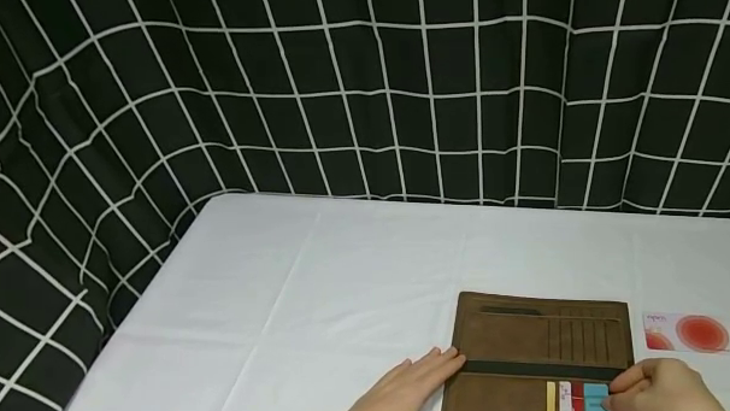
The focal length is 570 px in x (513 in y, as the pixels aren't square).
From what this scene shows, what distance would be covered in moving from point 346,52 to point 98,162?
308 mm

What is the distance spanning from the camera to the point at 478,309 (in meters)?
0.598

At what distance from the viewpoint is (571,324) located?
1.830ft

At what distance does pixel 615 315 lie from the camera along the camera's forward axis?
0.561 metres

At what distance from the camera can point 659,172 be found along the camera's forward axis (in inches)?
25.80

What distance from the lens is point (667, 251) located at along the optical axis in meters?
0.636

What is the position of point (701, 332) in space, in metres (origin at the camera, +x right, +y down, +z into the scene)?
(0.348, 0.142, 0.535)

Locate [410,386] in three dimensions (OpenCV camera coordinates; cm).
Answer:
(4.0, 18.1, 49.9)

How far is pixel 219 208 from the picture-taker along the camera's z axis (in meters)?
0.806

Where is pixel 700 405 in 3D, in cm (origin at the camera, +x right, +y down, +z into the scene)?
(25.3, 16.6, 38.3)

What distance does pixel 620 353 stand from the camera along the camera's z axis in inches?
20.34

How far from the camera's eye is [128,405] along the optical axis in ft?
1.869

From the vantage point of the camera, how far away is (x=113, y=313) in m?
0.709

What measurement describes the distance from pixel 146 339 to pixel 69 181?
0.199 metres
